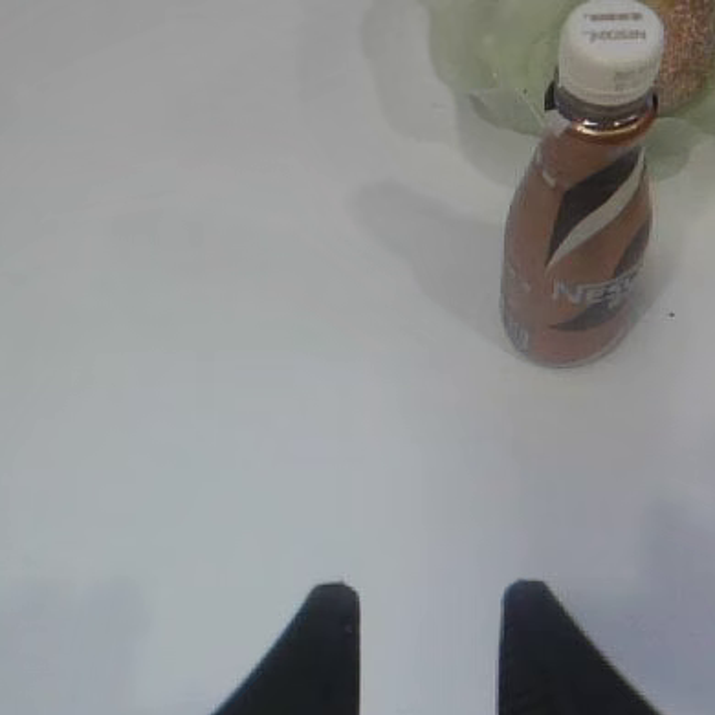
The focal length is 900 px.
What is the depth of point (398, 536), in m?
0.382
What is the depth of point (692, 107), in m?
0.472
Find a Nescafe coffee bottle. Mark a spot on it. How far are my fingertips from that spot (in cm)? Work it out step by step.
Where the fingertips would meet: at (428, 648), depth ≈ 12.0 cm
Nescafe coffee bottle: at (580, 215), depth ≈ 33.0 cm
Forward = object depth − fingertip depth = 33.0 − 12.0 = 21.0 cm
Right of the fingertips ≈ 6.0 cm
Down from the fingertips ≈ -10.3 cm
Distance = √(forward² + right² + down²) = √(21.0² + 6.0² + (-10.3)²) = 24.1 cm
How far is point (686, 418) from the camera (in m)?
0.402
